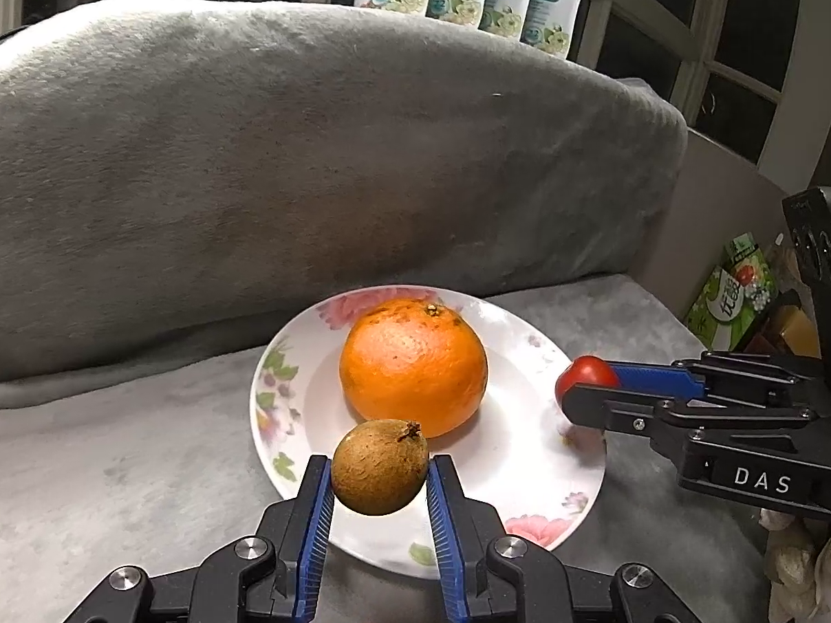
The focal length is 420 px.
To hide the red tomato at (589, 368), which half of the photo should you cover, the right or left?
Right.
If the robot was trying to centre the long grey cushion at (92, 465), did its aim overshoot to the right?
Yes.
